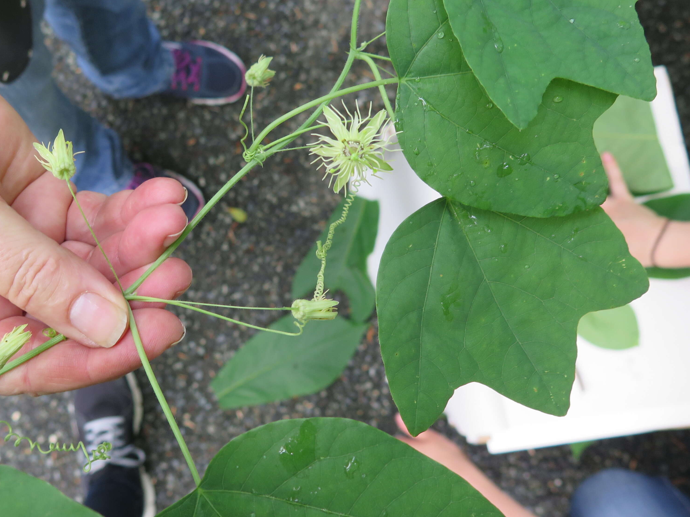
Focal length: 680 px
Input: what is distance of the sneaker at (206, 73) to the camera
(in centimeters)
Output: 123.8
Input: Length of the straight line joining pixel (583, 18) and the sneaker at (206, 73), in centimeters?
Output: 87.7
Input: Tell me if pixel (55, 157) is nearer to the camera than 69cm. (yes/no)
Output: yes
